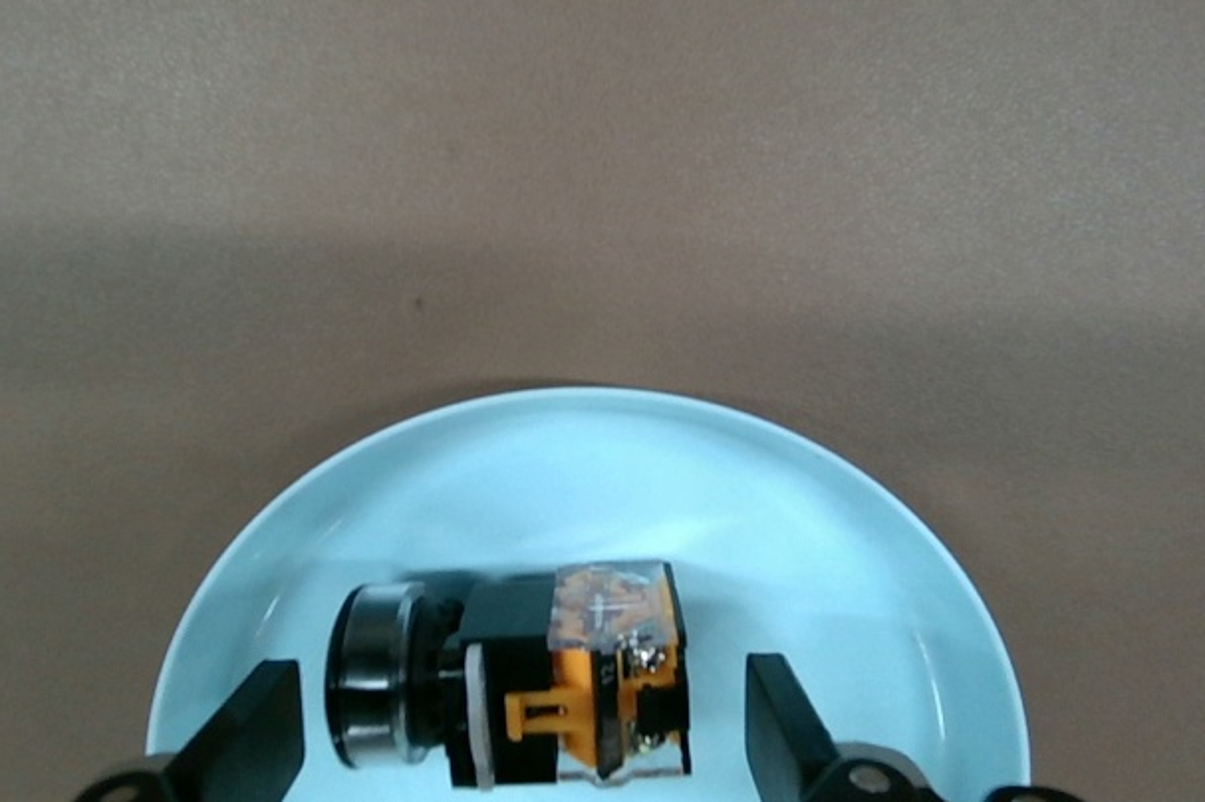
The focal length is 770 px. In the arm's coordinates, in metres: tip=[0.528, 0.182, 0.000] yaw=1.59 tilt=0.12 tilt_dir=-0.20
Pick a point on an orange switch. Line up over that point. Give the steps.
Orange switch: at (570, 697)
Spot straight below the gripper: (527, 672)
Offset right in the image ≈ 0.010 m
Offset up in the image ≈ 0.012 m (measured parallel to the ground, though from here the point appears below the landing spot)
Image right, in the arm's axes = (cos(yaw), sin(yaw)) = (cos(1.59), sin(1.59)) = (-0.019, 1.000)
Image up, in the arm's axes = (-sin(yaw), cos(yaw)) = (-1.000, -0.019)
Move = offset right × image right + offset up × image up = 0.010 × (-0.019, 1.000) + 0.012 × (-1.000, -0.019) = (-0.012, 0.010) m
Goal = tip + move = (0.528, 0.182) + (-0.012, 0.010) = (0.516, 0.192) m
Length of the move = √((-0.012)² + 0.010²) = 0.016 m
Lined up before moving (within 0.02 m)? 0.016 < 0.02, so yes
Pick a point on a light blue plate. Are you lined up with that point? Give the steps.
Light blue plate: at (810, 533)
Spot straight below the gripper: (527, 672)
Offset right in the image ≈ 0.061 m
Offset up in the image ≈ 0.028 m
Image right, in the arm's axes = (cos(yaw), sin(yaw)) = (cos(1.59), sin(1.59)) = (-0.019, 1.000)
Image up, in the arm's axes = (-sin(yaw), cos(yaw)) = (-1.000, -0.019)
Move = offset right × image right + offset up × image up = 0.061 × (-0.019, 1.000) + 0.028 × (-1.000, -0.019) = (-0.029, 0.060) m
Goal = tip + move = (0.528, 0.182) + (-0.029, 0.060) = (0.499, 0.242) m
Length of the move = √((-0.029)² + 0.060²) = 0.067 m
Lined up (within 0.02 m)? 0.067 ≥ 0.02, so no
